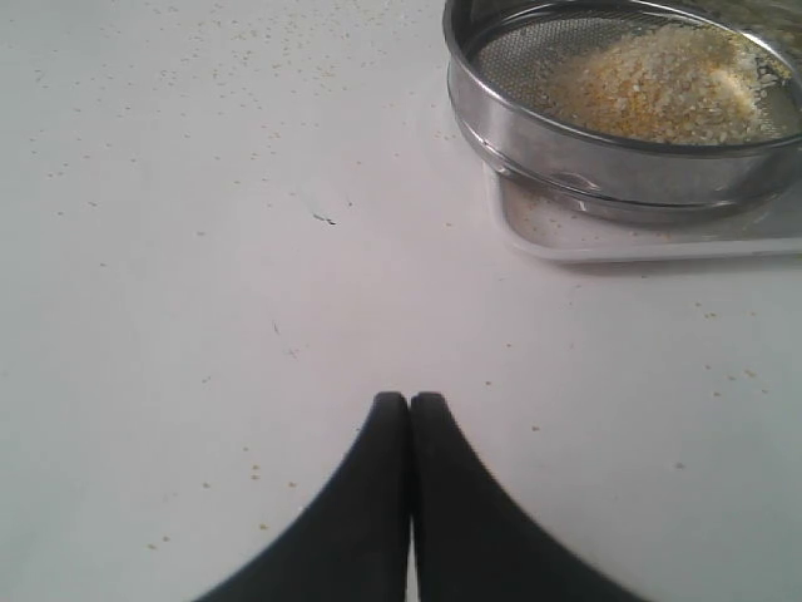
Is the gripper pointing at the white tray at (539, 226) tightly enough, meaning within 4 cm? Answer yes or no.
no
What move in the gripper's own frame would carry the fingertips to the sieve?
right by 6.5 cm, up by 7.0 cm, forward by 30.6 cm
How far does the TCP still need to travel forward to reach the level of the white tray?
19.5 cm
